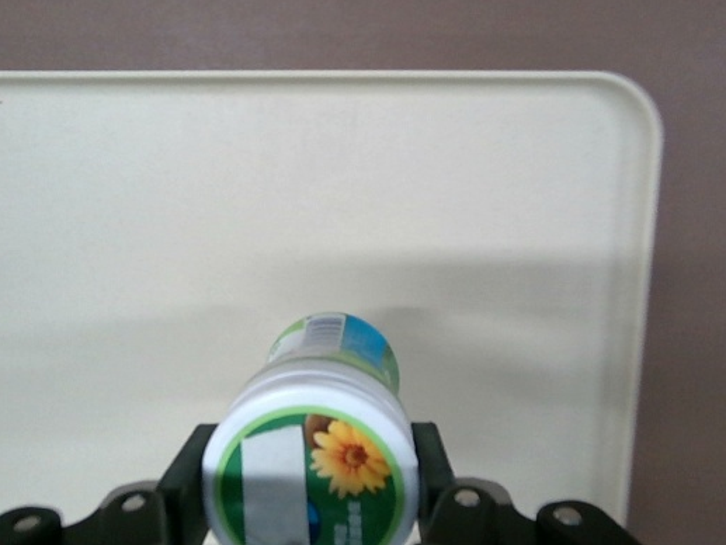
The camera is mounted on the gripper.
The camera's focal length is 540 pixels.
[INFO] range the cylindrical green gum near (312, 488) to the tray near (66, 228): 8.6 inches
[INFO] camera range to the cylindrical green gum near (312, 488): 5.1 inches
[INFO] the spot at (548, 13) camera depth: 10.3 inches
[INFO] the tray near (66, 228) camera depth: 10.9 inches
